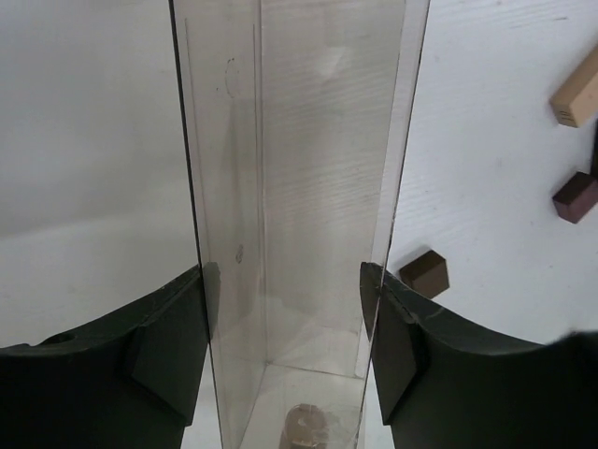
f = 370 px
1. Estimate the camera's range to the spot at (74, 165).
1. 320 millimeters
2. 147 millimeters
2. 147 millimeters
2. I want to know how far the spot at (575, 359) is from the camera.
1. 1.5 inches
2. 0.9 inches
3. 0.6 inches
1. 1.5 inches
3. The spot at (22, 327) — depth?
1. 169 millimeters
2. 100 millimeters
1. 169 millimeters
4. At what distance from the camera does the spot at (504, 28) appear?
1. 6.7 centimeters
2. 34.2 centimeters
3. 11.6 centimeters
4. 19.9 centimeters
4. 19.9 centimeters
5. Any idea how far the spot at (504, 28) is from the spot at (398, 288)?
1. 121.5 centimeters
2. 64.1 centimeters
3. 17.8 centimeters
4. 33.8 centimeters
3. 17.8 centimeters
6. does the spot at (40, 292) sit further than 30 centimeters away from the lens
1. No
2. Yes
1. No
